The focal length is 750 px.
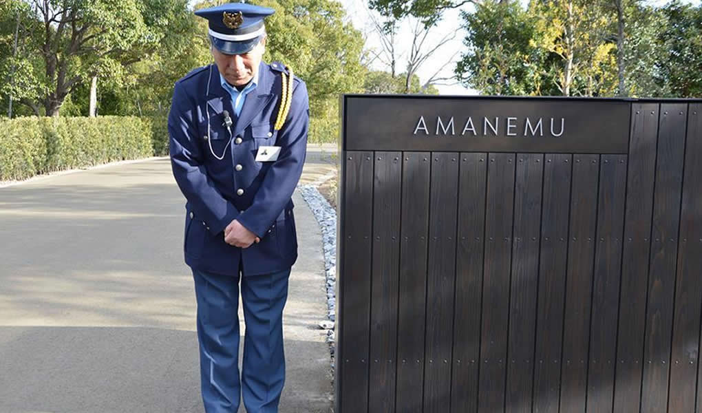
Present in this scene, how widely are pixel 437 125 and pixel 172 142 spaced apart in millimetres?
1092

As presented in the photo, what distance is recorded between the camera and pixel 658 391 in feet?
10.3

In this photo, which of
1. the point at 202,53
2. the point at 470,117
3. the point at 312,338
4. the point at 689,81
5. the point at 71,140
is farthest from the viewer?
the point at 202,53

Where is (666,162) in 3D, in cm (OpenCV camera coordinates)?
(127, -18, 303)

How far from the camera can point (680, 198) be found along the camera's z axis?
304 cm

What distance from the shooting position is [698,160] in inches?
119

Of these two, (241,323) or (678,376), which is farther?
(241,323)

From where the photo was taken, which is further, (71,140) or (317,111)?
(317,111)

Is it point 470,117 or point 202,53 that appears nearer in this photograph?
point 470,117

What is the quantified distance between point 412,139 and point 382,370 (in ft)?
3.16

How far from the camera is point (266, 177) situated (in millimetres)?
3100

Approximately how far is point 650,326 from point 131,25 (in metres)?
17.4

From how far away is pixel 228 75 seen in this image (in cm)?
306

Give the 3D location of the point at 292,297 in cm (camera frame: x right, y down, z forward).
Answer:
(-46, 71, 591)

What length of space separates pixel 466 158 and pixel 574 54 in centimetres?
1284

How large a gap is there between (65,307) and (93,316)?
35cm

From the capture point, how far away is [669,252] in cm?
307

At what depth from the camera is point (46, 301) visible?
564 centimetres

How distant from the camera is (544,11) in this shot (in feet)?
51.4

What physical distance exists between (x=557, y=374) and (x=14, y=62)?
17175 mm

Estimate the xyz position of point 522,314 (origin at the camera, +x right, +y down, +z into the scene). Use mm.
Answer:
(706, 445, 3098)

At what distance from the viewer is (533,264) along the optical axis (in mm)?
3061

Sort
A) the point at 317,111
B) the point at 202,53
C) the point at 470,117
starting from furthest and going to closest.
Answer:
the point at 317,111, the point at 202,53, the point at 470,117
